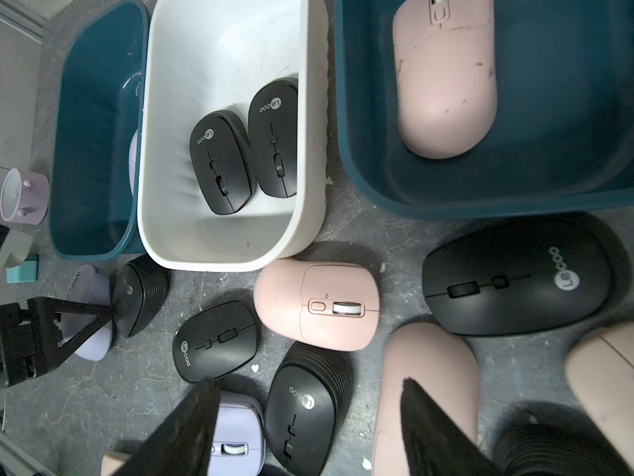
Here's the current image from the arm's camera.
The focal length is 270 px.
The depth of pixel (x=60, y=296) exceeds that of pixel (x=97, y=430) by 66 millimetres.
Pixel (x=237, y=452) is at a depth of 214 millimetres.
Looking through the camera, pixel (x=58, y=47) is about 469 millimetres away.
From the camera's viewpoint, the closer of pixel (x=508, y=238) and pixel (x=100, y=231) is pixel (x=508, y=238).
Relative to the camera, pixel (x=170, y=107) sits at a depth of 251 millimetres.
